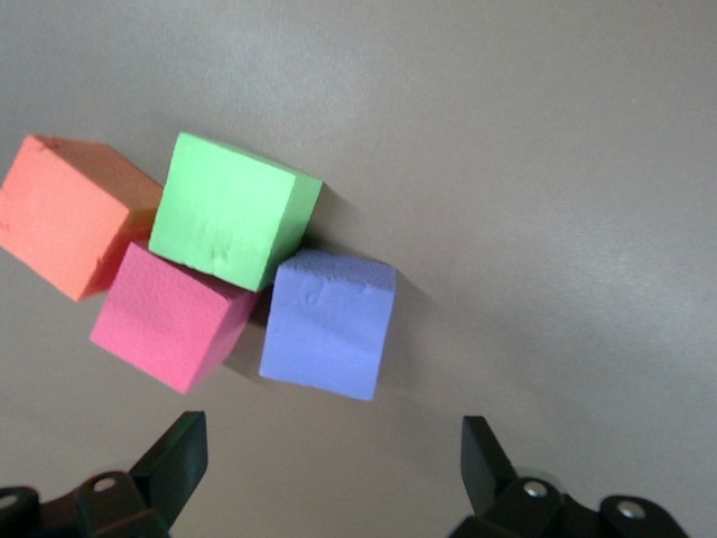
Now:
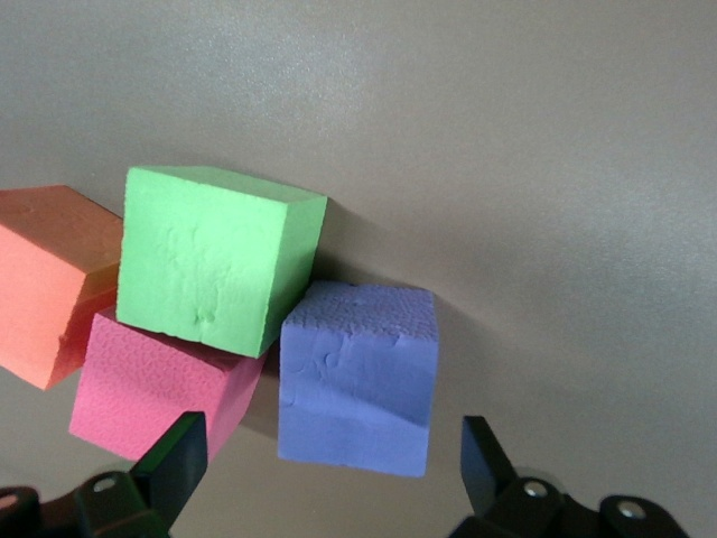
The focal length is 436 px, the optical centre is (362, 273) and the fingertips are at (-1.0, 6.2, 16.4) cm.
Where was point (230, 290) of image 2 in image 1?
[242, 236]
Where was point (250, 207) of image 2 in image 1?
[268, 174]
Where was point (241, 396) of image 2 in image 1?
[232, 332]
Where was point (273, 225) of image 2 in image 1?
[283, 190]
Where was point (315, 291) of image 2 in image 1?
[303, 254]
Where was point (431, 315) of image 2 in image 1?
[392, 279]
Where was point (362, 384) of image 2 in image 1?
[334, 320]
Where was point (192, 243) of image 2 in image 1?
[218, 196]
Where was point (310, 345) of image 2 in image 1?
[298, 285]
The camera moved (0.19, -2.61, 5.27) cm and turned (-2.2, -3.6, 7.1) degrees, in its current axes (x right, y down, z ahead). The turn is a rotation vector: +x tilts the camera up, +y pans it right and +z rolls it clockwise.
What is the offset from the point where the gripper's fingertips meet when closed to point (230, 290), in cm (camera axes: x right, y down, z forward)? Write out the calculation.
Match in image 1: (242, 236)
Lens distortion: small
Without the rotation = (242, 236) rotated by (2.2, 3.6, -7.1) degrees = (266, 233)
Disparity in y = 233 - 290 = -57 px
Pixels from centre = 233 - 273 = -40 px
Depth = (focal length * move down - pixels from centre * move ahead) / disparity = (436 * (-2.61) - (-40) * 5.27) / (-57) = (-1137.96 - (-210.8)) / (-57) = -927.16 / (-57) = 16.3 cm
Right of the camera = (x - centre x) * depth / focal length = (230 - 362) * 16.3 / 436 = -4.9 cm
Down from the camera = (y - centre y) * depth / focal length = (290 - 273) * 16.3 / 436 = 0.6 cm
From the fingertips = (right, down, depth) - fingertips = (-4.9, 0.6, 16.3) - (-1.0, 6.2, 16.4) = (-3.9, -5.6, -0.1) cm
If I closed now, would that point be between the fingertips? no
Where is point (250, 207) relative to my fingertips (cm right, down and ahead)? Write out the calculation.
Match in image 1: (268, 174)
Lens distortion: small
Without the rotation = (268, 174) rotated by (2.2, 3.6, -7.1) degrees = (283, 168)
Disparity in y = 168 - 207 = -39 px
Pixels from centre = 168 - 273 = -105 px
Depth = (focal length * move down - pixels from centre * move ahead) / disparity = (436 * (-2.61) - (-105) * 5.27) / (-39) = (-1137.96 - (-553.35)) / (-39) = -584.61 / (-39) = 15.0 cm
Right of the camera = (x - centre x) * depth / focal length = (250 - 362) * 15.0 / 436 = -3.9 cm
Down from the camera = (y - centre y) * depth / focal length = (207 - 273) * 15.0 / 436 = -2.3 cm
From the fingertips = (right, down, depth) - fingertips = (-3.9, -2.3, 15.0) - (-1.0, 6.2, 16.4) = (-2.9, -8.5, -1.4) cm
If I closed now, would that point be between the fingertips? no
